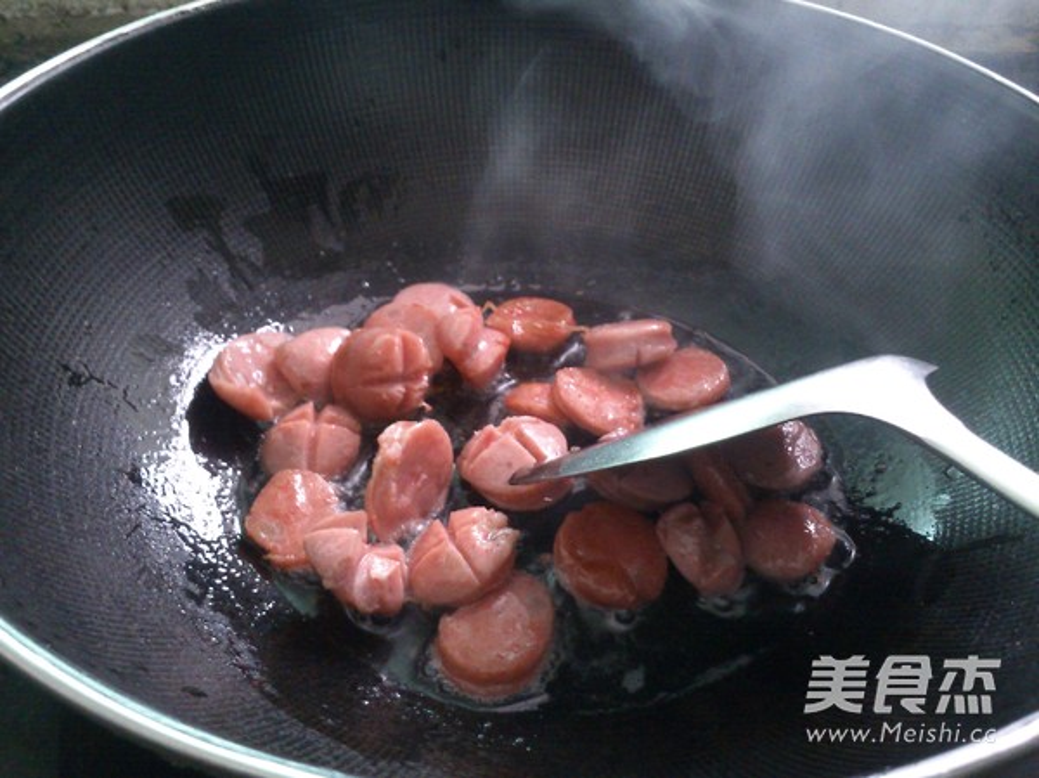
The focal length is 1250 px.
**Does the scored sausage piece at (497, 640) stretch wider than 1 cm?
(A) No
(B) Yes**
B

